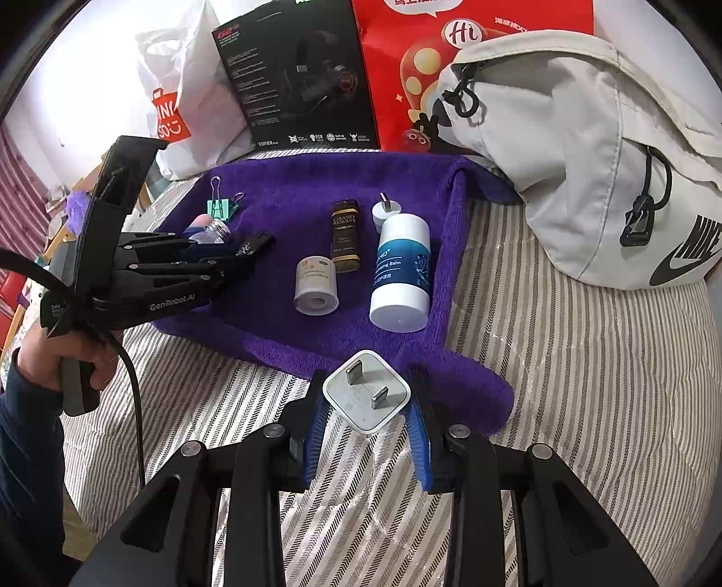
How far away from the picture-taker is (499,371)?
6.19 inches

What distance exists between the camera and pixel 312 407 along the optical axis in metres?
0.089

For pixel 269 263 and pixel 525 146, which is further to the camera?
pixel 269 263

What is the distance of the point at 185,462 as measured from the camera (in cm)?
5.5

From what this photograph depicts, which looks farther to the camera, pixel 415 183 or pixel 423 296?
pixel 415 183

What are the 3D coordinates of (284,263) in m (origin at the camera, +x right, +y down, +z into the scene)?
(-0.071, -0.037, 0.227)

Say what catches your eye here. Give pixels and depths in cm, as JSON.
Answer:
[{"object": "white plug adapter", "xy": [368, 391], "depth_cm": 9.6}, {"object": "striped bed", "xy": [564, 384], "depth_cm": 14.2}]

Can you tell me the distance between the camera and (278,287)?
21.4 centimetres

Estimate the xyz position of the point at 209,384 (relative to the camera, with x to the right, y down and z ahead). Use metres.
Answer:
(-0.122, 0.060, 0.184)

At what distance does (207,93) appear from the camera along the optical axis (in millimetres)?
258

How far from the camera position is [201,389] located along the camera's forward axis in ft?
0.600

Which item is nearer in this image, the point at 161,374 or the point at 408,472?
the point at 408,472

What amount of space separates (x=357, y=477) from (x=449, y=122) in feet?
1.019

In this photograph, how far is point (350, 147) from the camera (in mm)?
325

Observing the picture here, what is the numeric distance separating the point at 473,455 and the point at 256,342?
0.428ft

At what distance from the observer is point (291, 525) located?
0.410 feet

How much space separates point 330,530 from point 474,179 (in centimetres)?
28.3

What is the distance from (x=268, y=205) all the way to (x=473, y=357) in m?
0.253
